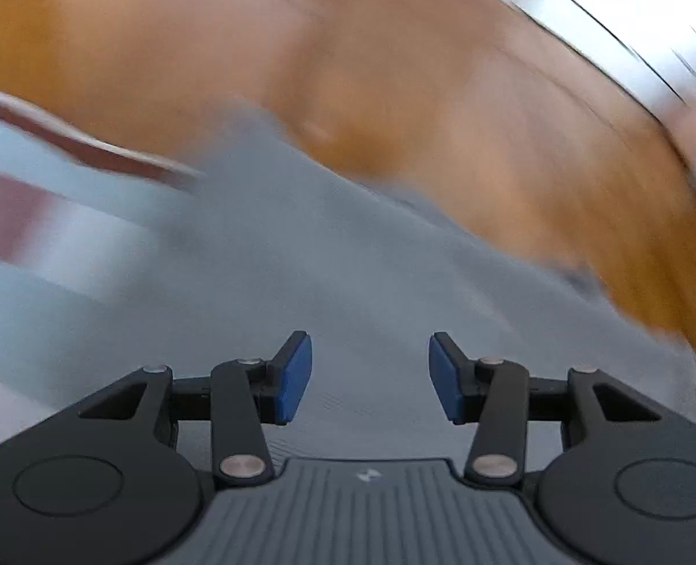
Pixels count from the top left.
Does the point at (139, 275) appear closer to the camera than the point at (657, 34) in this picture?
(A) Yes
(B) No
(A) Yes
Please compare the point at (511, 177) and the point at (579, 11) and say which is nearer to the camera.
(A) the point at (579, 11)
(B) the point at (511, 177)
(B) the point at (511, 177)
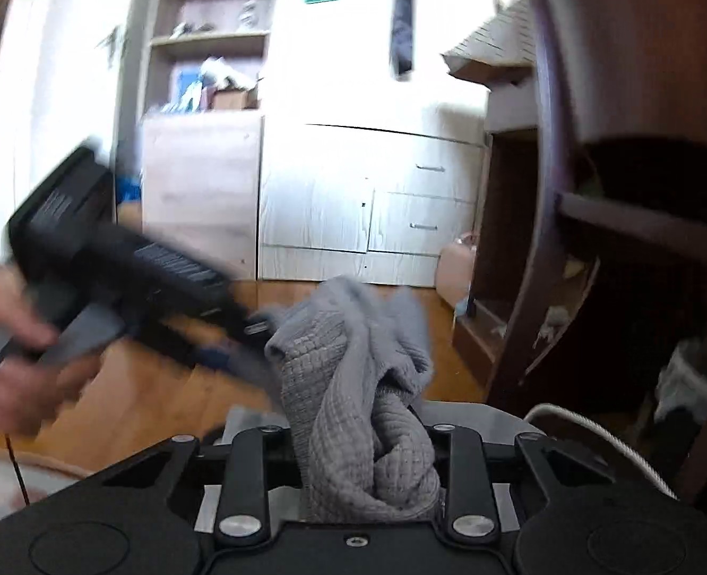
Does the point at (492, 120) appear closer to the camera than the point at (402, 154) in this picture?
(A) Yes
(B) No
(A) Yes
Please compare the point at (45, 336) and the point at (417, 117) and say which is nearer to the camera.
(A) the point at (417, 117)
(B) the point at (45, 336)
(B) the point at (45, 336)
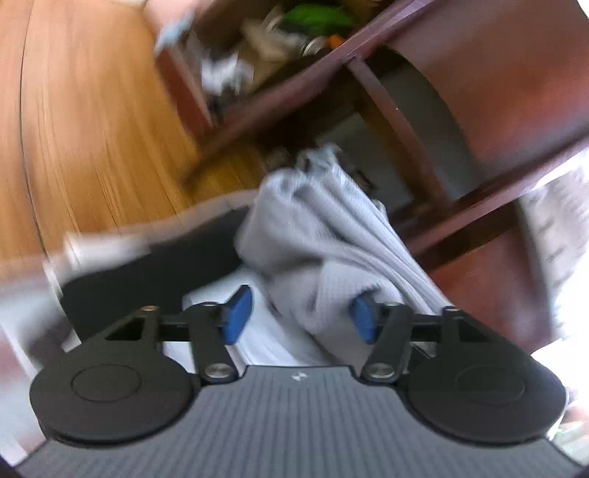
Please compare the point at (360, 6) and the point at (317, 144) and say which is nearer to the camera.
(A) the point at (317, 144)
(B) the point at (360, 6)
(B) the point at (360, 6)
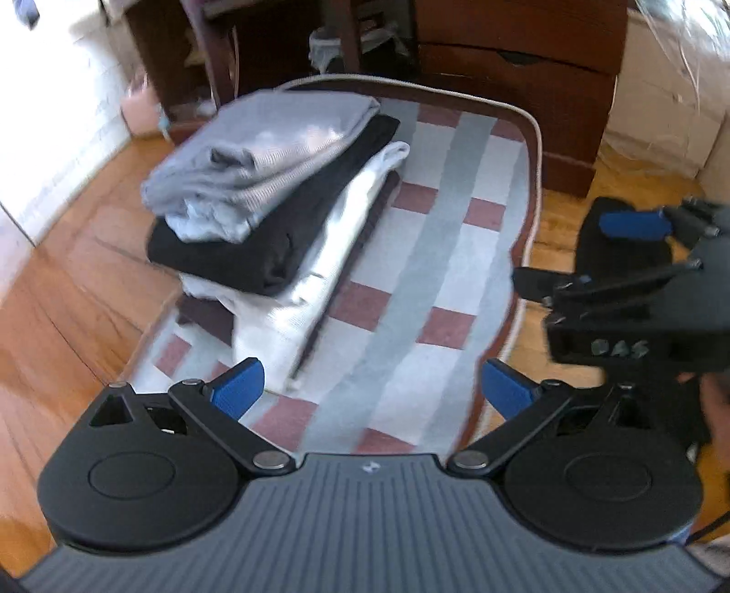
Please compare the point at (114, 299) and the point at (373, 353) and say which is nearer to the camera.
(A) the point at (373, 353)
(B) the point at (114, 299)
(A) the point at (373, 353)
